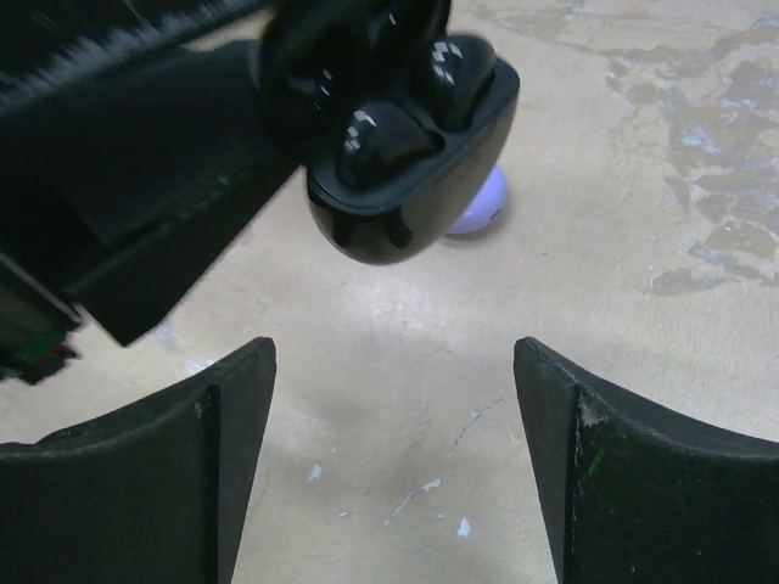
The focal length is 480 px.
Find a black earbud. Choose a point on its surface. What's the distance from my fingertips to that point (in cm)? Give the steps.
Where the fingertips would meet: pixel (393, 349), depth ≈ 15.0 cm
Black earbud: pixel (455, 73), depth ≈ 8.3 cm
Forward = object depth - fingertip depth = 8.3 - 15.0 = -6.7 cm
Right of the fingertips ≈ 1.1 cm
Down from the fingertips ≈ -5.5 cm
Total distance = √(forward² + right² + down²) = √((-6.7)² + 1.1² + (-5.5)²) = 8.7 cm
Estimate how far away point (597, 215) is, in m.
0.251
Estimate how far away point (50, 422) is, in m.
0.259
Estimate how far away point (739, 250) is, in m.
0.229
